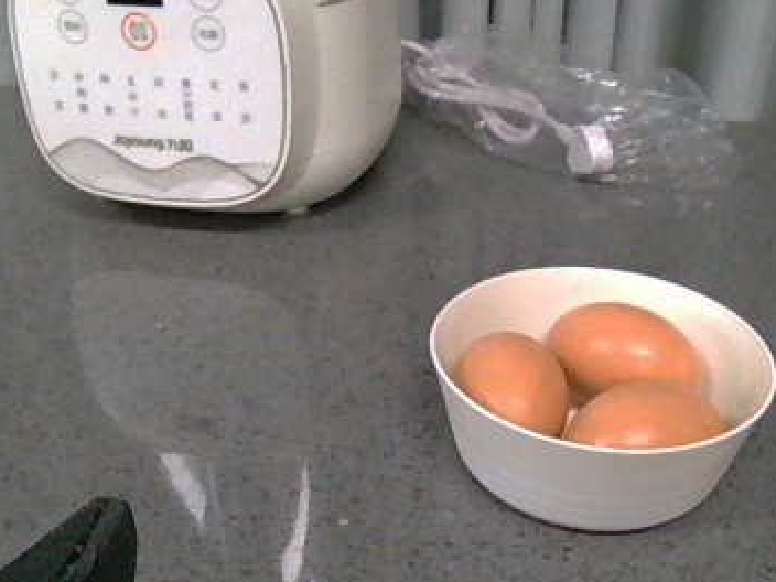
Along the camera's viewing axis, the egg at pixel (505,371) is twelve inches out.
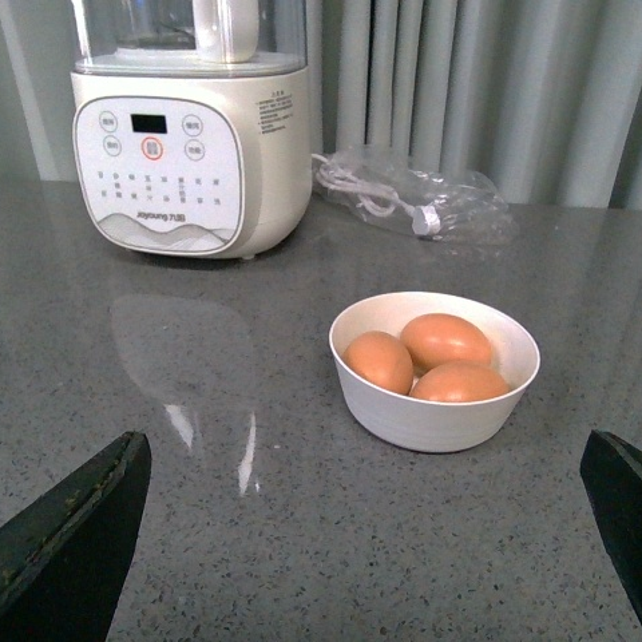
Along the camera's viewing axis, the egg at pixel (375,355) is twelve inches out.
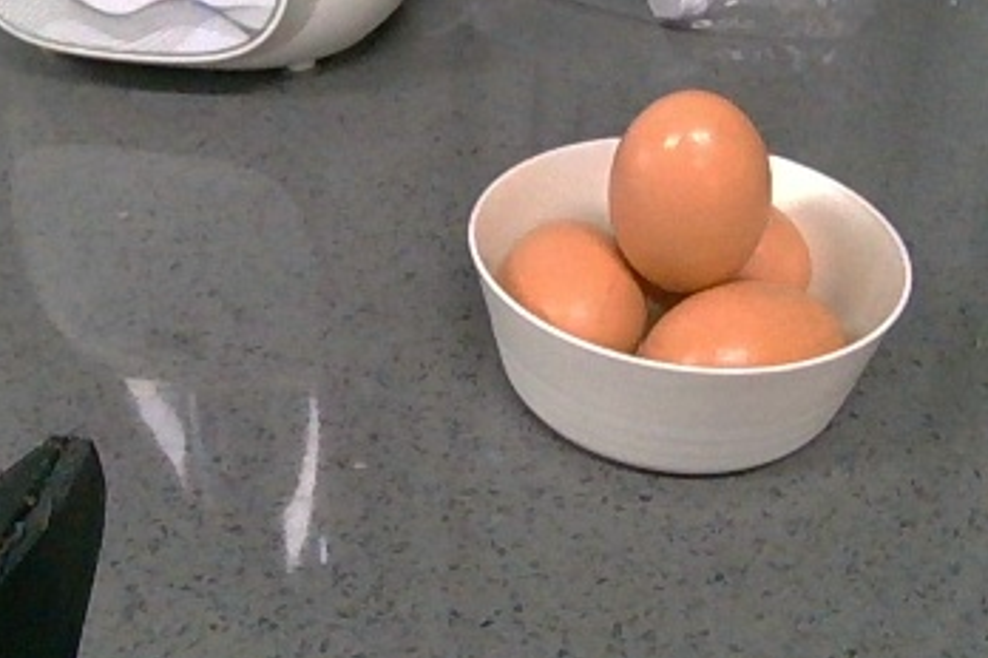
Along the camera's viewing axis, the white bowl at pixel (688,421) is eleven inches out.
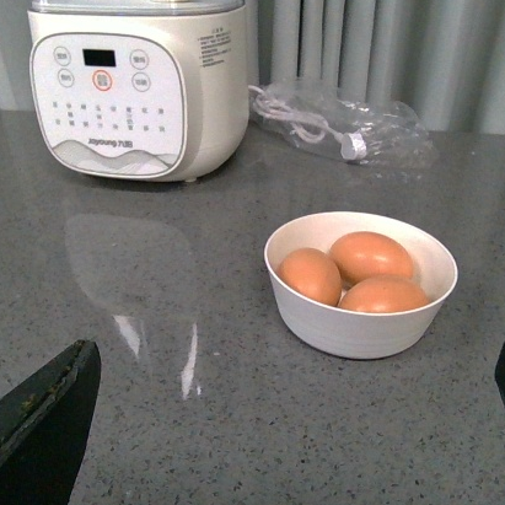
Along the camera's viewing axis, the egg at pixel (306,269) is twelve inches out.
